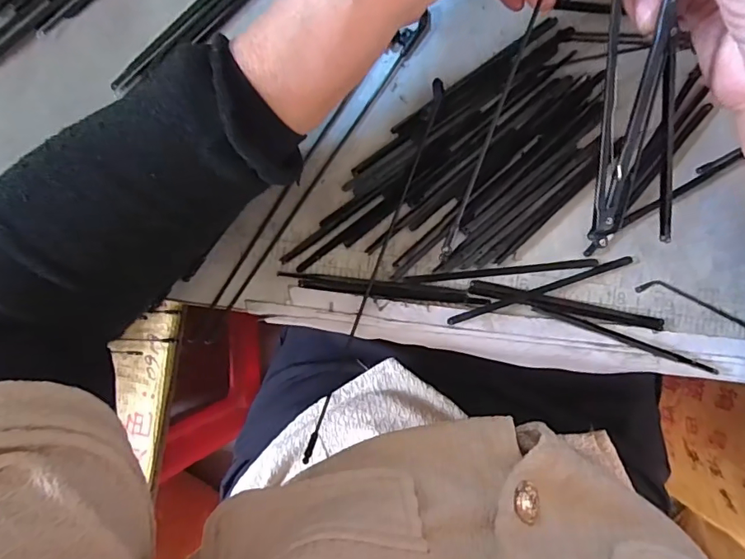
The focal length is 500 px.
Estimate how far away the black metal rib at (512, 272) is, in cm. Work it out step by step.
Edge pixels: (403, 280), (598, 262)
Real span ≈ 10.2 cm
Span in the image = √((598 − 403)² + (280 − 262)²) = 196 px
Distance = focal length × real span ÷ span in the image = 500 × 10.2 ÷ 196 = 26.0 cm
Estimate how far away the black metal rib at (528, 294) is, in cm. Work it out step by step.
Edge pixels: (448, 324), (633, 258)
Real span ≈ 10.1 cm
Span in the image = √((633 − 448)² + (324 − 258)²) = 196 px
Distance = focal length × real span ÷ span in the image = 500 × 10.1 ÷ 196 = 25.8 cm
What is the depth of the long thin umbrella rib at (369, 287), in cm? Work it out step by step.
Edge pixels: (442, 81), (306, 464)
Real span ≈ 21.1 cm
Span in the image = √((442 − 306)² + (464 − 81)²) = 406 px
Distance = focal length × real span ÷ span in the image = 500 × 21.1 ÷ 406 = 26.0 cm
